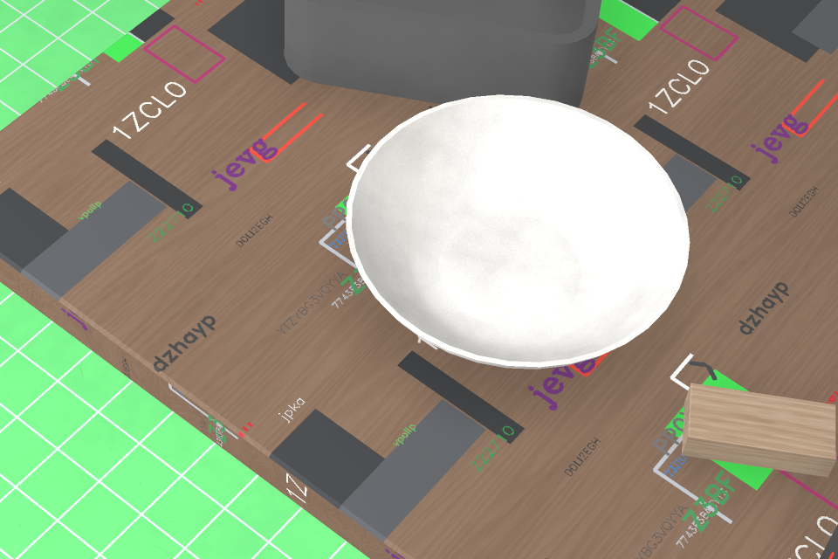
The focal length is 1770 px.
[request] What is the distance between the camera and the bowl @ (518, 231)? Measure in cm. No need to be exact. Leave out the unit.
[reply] 99
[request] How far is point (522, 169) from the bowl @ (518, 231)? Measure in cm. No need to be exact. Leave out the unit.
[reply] 4
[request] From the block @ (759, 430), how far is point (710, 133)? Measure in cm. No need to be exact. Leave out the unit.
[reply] 22
